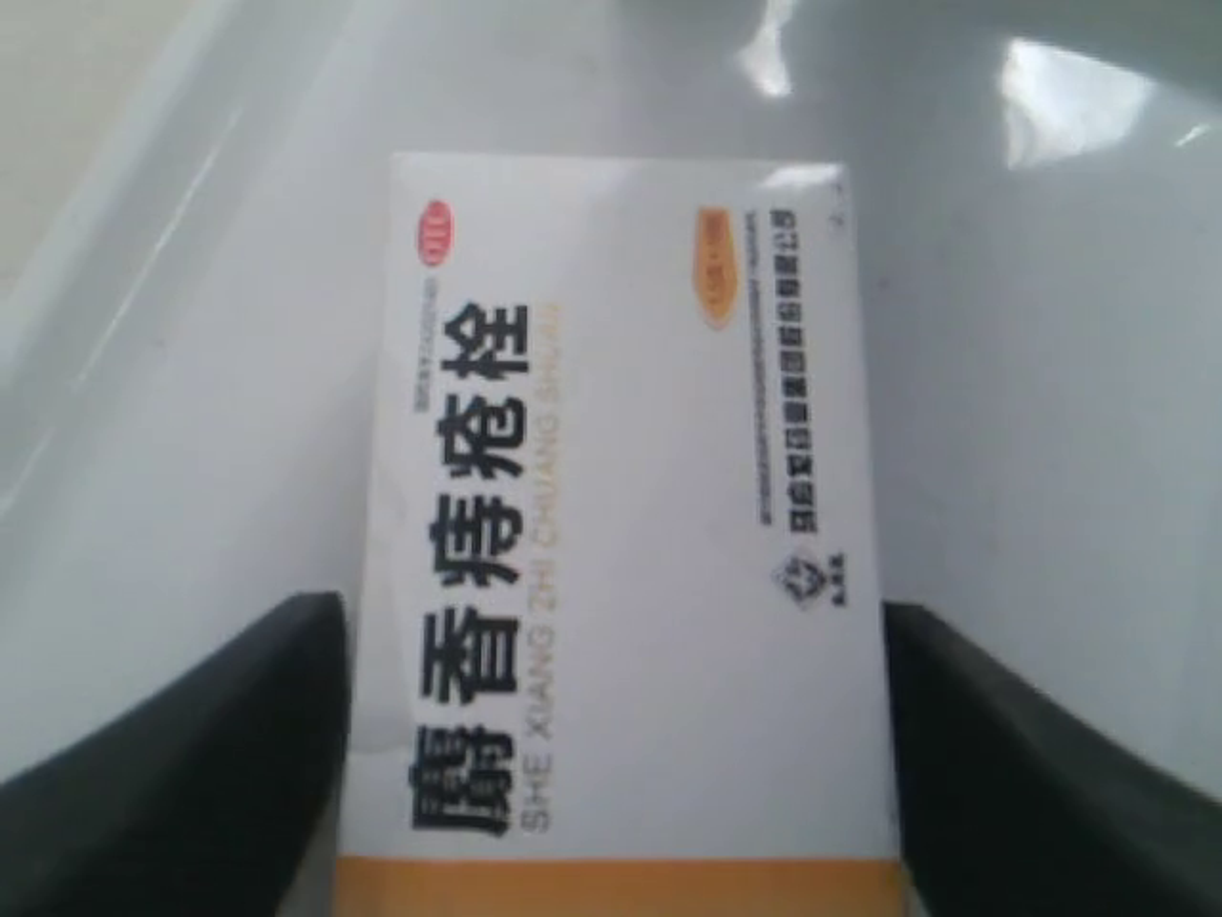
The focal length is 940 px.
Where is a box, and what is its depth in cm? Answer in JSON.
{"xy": [621, 711], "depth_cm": 9.5}
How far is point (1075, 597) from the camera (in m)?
0.137
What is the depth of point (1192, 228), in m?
0.156
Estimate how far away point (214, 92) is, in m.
0.154
